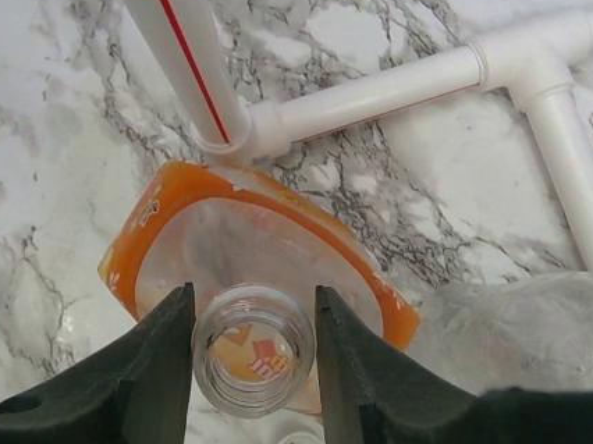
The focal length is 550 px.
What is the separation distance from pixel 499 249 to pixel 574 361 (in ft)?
0.617

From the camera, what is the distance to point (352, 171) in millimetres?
336

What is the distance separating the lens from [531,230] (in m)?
0.327

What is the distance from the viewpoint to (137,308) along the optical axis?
17.4cm

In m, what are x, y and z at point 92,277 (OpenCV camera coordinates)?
(-0.123, 0.034, 0.325)

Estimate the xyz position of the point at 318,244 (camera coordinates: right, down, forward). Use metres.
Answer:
(0.007, 0.007, 0.182)

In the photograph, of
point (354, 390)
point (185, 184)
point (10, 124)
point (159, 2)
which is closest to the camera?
point (354, 390)

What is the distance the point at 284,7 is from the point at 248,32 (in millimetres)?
29

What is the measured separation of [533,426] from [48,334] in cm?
33.4

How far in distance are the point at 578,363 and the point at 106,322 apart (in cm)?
25.8

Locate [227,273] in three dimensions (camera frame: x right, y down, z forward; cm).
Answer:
(-2.2, 1.6, 17.4)

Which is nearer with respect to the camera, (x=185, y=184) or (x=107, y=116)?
(x=185, y=184)

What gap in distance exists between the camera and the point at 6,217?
0.333 m

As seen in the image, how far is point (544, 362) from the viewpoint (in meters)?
0.151

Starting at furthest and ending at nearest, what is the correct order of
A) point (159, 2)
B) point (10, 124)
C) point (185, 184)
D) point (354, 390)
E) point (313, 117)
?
point (10, 124)
point (313, 117)
point (185, 184)
point (159, 2)
point (354, 390)

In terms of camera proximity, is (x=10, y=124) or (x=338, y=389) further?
(x=10, y=124)

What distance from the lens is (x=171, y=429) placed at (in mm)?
107

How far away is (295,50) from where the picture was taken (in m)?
0.351

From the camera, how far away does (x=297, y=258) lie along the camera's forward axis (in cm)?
17.9

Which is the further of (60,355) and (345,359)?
(60,355)

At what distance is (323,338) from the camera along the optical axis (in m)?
0.121

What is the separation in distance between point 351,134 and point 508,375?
0.206m
